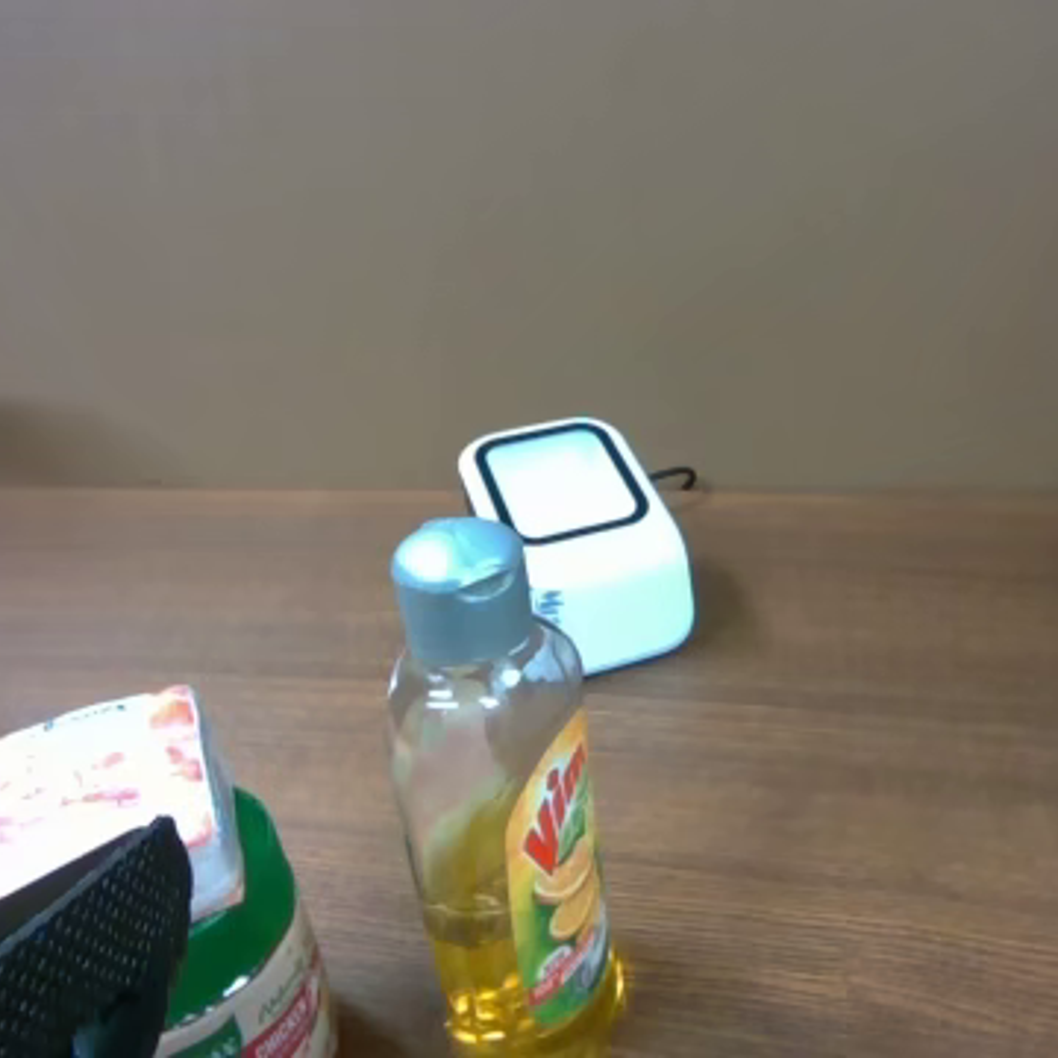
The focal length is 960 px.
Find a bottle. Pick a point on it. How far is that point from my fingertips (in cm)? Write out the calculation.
Where the fingertips would meet: at (646, 877), depth ~ 9.5 cm
Bottle: at (492, 768), depth ~ 22.8 cm
Forward = object depth - fingertip depth = 22.8 - 9.5 = 13.3 cm
Right of the fingertips ~ -3.7 cm
Down from the fingertips ~ 2.3 cm
Total distance = sqrt(forward**2 + right**2 + down**2) = sqrt(13.3**2 + (-3.7)**2 + 2.3**2) = 14.0 cm
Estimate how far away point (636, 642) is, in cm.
45.9
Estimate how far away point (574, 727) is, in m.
0.24
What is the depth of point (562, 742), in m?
0.24
